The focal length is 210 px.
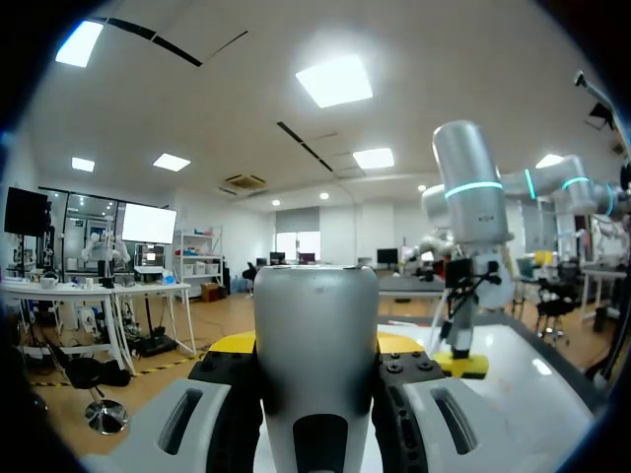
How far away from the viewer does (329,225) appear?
5386 mm

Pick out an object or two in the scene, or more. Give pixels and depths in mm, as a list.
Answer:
- probe [315, 316]: 67 mm

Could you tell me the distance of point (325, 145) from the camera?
2.867 meters

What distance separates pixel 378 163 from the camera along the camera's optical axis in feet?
10.992

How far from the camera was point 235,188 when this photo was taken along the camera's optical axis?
176.29 inches

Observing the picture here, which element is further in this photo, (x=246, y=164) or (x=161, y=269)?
(x=246, y=164)

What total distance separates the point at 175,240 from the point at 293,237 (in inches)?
122.96

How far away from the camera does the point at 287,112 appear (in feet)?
6.812

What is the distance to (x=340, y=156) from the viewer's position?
3.213 metres

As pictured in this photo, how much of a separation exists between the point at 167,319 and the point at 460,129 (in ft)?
11.879

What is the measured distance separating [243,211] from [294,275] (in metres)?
5.829

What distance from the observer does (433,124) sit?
6.892 feet

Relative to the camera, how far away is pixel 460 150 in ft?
0.745

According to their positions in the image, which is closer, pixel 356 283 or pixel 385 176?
pixel 356 283

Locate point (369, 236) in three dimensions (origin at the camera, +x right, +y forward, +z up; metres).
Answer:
(1.175, 4.966, 0.168)

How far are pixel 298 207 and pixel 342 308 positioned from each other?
5.751 m

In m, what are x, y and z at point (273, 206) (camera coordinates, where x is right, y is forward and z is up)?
(-1.291, 5.585, 1.032)

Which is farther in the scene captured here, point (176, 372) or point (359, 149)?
point (359, 149)
